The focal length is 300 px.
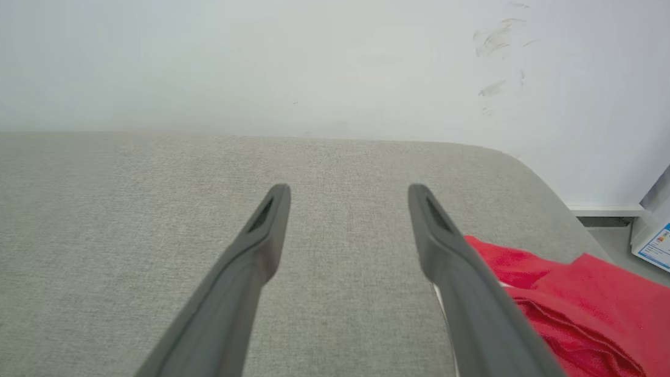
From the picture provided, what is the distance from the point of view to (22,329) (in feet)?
0.632

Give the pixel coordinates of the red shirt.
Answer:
(596, 300)

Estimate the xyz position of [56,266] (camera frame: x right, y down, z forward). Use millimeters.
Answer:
(-215, 61, 230)

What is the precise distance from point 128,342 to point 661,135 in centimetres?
97.9

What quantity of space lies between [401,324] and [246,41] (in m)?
0.486

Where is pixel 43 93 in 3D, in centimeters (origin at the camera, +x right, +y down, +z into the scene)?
(-55.0, -17.9, 54.6)

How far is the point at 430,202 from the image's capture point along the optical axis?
3.81 inches

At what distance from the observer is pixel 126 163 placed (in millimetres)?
347

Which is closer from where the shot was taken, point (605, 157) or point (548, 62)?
point (548, 62)

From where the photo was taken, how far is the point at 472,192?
1.087 ft

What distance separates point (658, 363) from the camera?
0.166m

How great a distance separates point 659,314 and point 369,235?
216 millimetres

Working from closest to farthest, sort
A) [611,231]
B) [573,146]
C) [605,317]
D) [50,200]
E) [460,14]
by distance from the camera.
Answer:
[605,317]
[50,200]
[460,14]
[573,146]
[611,231]

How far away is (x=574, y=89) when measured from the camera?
543 mm

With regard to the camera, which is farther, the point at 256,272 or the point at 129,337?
the point at 129,337

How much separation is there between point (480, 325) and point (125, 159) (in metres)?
0.408

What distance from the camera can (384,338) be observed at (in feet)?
0.664

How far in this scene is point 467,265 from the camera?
0.244 ft
